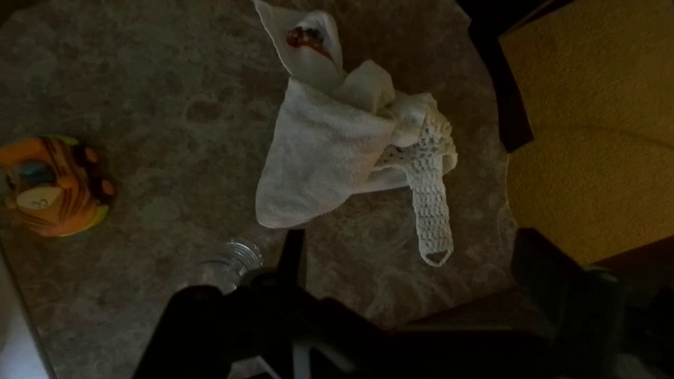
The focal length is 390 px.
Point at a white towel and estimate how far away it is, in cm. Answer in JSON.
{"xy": [361, 141], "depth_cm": 41.3}
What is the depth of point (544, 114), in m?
1.074
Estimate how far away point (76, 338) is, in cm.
49.1
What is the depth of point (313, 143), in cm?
42.0
